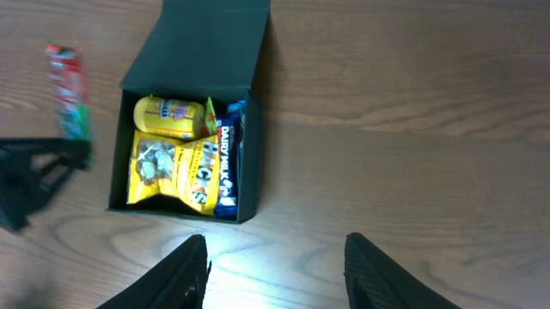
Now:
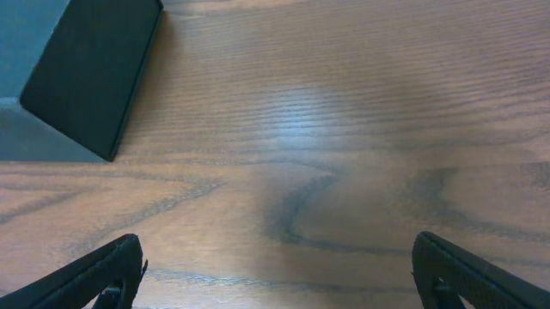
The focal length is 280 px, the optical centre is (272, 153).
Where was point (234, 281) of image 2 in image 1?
[279, 285]
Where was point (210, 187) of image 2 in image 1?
[271, 241]
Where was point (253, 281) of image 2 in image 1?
[287, 287]
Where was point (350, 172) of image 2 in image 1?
[337, 247]
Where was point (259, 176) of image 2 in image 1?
[294, 241]
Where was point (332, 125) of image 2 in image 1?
[333, 220]
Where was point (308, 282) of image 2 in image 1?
[310, 291]
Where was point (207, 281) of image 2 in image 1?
[268, 283]
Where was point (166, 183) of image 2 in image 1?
[249, 235]
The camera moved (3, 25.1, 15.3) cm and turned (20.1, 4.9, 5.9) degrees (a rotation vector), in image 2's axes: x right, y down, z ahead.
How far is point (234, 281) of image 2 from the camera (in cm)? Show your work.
In image 1: (279, 285)
Lens distortion: small
Without the rotation = (279, 285) rotated by (-20.1, -4.9, -5.9) degrees = (277, 435)
Disparity in y = 435 - 281 = 154 px
Pixels from centre = 435 - 153 = 282 px
Depth = (focal length * move down - pixels from centre * move ahead) / disparity = (280 * 25.1 - 282 * 15.3) / 154 = (7028 - 4314.6) / 154 = 2713.4 / 154 = 17.6 cm
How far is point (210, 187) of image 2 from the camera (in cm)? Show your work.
In image 1: (271, 241)
Lens distortion: small
Without the rotation = (271, 241) rotated by (-20.1, -4.9, -5.9) degrees = (261, 369)
Disparity in y = 369 - 187 = 182 px
Pixels from centre = 369 - 153 = 216 px
Depth = (focal length * move down - pixels from centre * move ahead) / disparity = (280 * 25.1 - 216 * 15.3) / 182 = (7028 - 3304.8) / 182 = 3723.2 / 182 = 20.5 cm
